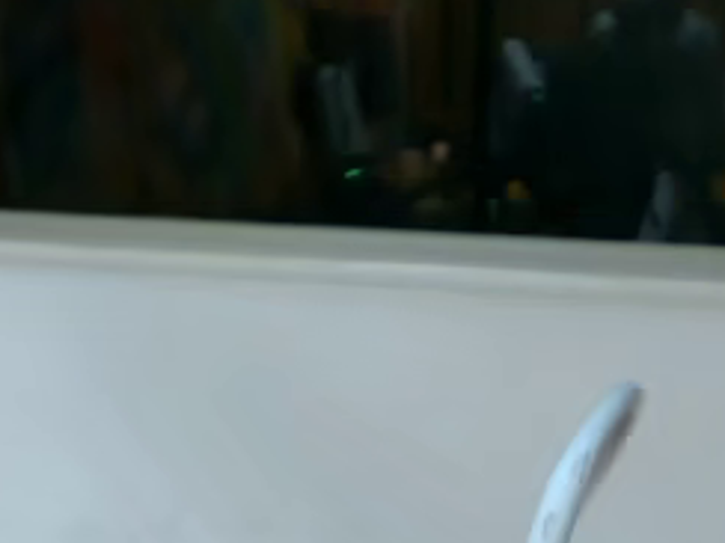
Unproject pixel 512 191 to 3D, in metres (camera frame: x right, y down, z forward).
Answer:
(0.117, -0.061, 0.738)

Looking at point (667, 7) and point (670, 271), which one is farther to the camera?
point (667, 7)

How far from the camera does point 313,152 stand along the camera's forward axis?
0.77 m

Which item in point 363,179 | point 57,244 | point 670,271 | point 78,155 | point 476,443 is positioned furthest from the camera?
point 78,155

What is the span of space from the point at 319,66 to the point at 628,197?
0.835ft

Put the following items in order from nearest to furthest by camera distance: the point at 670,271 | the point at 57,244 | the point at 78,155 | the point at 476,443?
the point at 670,271 < the point at 476,443 < the point at 57,244 < the point at 78,155

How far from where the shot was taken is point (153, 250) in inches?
26.63

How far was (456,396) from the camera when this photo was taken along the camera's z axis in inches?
25.22

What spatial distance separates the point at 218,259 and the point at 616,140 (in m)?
0.30

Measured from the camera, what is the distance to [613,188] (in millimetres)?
718

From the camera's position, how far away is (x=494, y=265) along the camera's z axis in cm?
62.0

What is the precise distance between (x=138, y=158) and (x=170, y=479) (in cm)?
26.2

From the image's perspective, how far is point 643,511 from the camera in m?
0.63

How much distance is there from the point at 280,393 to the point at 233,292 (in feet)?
0.25

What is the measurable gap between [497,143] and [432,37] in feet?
0.30

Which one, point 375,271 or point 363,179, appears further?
point 363,179

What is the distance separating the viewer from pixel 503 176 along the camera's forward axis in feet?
2.42

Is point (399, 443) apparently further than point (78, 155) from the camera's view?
No

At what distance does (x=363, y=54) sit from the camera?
0.74 meters

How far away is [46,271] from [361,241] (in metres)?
0.22

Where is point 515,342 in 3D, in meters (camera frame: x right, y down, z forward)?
(0.101, 0.047, 0.621)

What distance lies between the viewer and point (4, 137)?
832 millimetres

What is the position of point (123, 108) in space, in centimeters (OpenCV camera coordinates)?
(-18.5, -12.7, 80.1)
